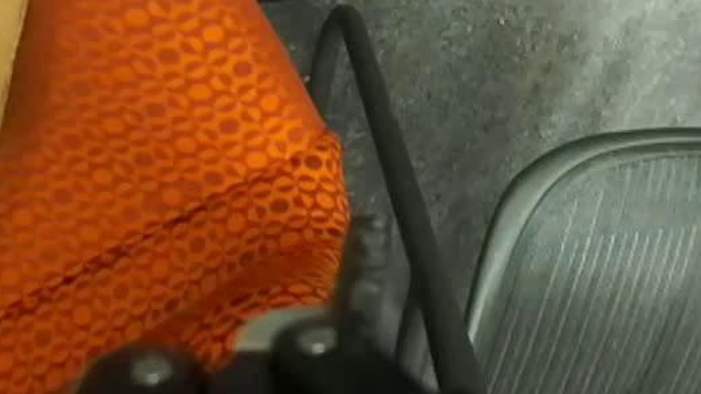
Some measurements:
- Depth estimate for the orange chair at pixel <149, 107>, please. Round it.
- 60 centimetres
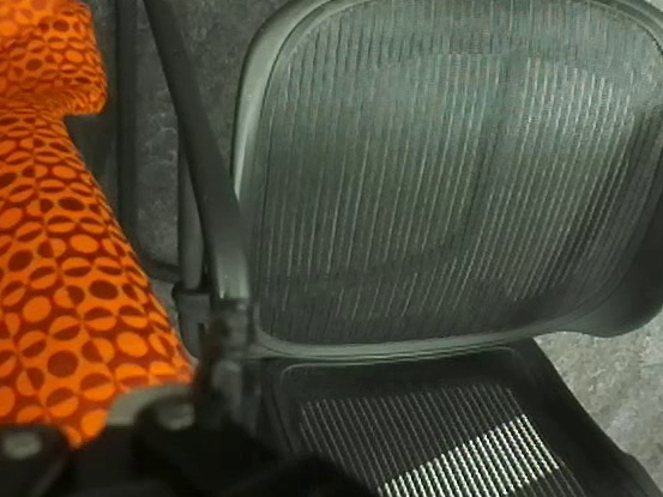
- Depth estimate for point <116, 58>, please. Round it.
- 110 centimetres
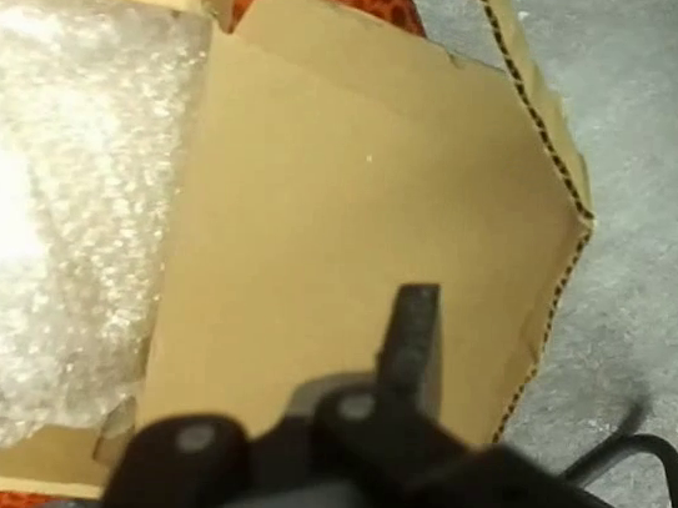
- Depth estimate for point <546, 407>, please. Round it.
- 118 centimetres
